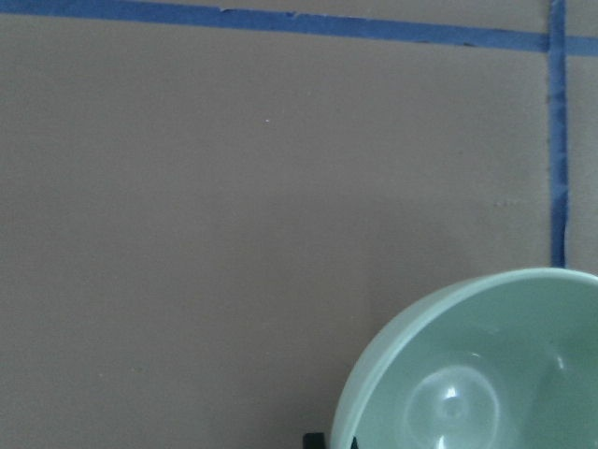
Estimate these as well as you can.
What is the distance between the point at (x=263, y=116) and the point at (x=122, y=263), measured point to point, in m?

0.092m or so.

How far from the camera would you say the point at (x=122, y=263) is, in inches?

It's about 7.6in away.

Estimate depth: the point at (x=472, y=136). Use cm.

I'd estimate 21.3cm.

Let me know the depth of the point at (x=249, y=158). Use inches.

Looks like 7.9in.

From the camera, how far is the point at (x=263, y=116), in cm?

Maybe 20.3cm.

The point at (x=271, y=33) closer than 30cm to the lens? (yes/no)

Yes.

